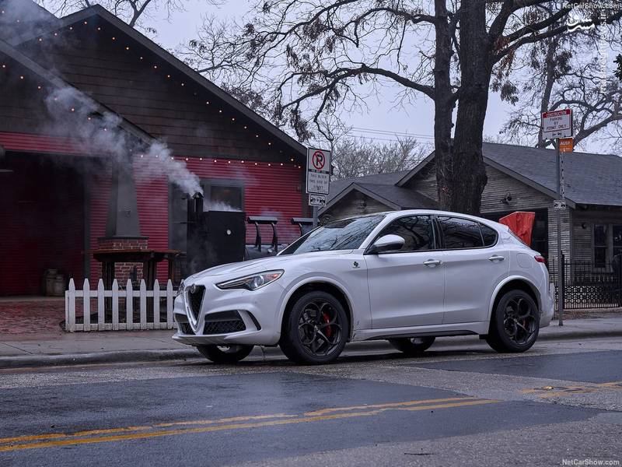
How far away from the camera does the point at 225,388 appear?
782 centimetres

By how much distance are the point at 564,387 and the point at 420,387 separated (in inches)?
50.8

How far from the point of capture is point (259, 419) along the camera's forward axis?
245 inches

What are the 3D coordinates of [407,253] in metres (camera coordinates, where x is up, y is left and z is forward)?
(-0.23, -1.12, 10.44)

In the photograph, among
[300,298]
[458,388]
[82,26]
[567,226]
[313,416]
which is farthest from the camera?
[567,226]

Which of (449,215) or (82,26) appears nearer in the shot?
(449,215)

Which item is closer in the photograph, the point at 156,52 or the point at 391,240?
the point at 391,240

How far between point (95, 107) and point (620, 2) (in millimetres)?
12367

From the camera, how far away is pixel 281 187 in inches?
917

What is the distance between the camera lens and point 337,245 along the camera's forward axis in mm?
10406

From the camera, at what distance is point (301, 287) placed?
9.69 metres

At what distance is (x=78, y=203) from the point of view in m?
21.4

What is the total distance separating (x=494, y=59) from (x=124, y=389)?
47.4 ft

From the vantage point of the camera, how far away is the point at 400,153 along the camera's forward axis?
70375 mm

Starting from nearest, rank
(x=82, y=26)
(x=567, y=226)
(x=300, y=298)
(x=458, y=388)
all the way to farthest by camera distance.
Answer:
(x=458, y=388) < (x=300, y=298) < (x=82, y=26) < (x=567, y=226)

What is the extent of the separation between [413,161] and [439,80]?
156 feet

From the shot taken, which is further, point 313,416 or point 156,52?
point 156,52

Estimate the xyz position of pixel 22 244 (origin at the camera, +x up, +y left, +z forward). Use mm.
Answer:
(-293, 7486, 23156)

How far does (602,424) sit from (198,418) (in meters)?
2.76

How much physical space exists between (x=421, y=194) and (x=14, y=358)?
1039 inches

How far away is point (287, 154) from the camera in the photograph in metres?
23.2

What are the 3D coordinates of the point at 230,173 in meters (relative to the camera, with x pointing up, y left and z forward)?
(1.52, 2.03, 22.53)

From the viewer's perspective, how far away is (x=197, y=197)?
15555mm
